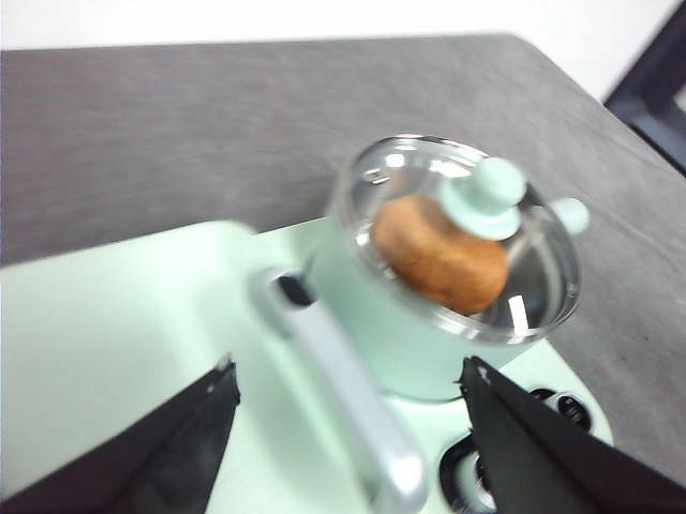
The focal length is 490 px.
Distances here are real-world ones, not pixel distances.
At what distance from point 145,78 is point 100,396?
1.254ft

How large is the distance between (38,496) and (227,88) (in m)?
0.52

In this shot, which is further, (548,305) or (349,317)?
(548,305)

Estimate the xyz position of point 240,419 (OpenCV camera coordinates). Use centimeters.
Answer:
(-5.5, 8.0, 24.1)

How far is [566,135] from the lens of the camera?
2.399 feet

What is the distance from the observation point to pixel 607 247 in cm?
59.0

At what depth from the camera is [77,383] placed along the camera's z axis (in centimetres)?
22.8

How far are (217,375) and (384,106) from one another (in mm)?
557

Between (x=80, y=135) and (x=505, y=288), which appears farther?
(x=80, y=135)

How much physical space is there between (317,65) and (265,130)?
16.2cm

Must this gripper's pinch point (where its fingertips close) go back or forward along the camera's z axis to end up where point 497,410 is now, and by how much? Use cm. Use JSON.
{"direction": "back", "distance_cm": 2.8}

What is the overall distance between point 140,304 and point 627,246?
57.2 centimetres

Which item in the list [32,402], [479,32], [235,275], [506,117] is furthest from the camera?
[479,32]

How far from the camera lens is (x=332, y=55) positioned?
0.65 m

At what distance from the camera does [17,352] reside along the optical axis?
0.23 m

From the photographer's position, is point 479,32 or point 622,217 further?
point 479,32

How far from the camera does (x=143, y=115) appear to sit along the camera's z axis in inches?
18.48

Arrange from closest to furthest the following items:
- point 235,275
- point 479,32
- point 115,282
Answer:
point 115,282
point 235,275
point 479,32

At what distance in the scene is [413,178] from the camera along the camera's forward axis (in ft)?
1.13

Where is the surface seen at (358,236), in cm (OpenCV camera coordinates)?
(0.4, -1.2, 27.2)

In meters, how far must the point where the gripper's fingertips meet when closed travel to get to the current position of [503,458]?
0.04

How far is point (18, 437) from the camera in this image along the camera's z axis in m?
0.21

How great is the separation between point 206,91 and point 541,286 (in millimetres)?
395

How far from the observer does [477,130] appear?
2.161 feet

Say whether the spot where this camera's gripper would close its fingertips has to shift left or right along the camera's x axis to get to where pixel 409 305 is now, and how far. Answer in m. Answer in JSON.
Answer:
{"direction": "right", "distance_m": 0.030}

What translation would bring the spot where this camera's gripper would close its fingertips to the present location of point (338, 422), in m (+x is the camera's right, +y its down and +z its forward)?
(-0.008, 0.054, 0.124)

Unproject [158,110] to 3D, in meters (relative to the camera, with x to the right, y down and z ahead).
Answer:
(-0.189, -0.144, 0.480)
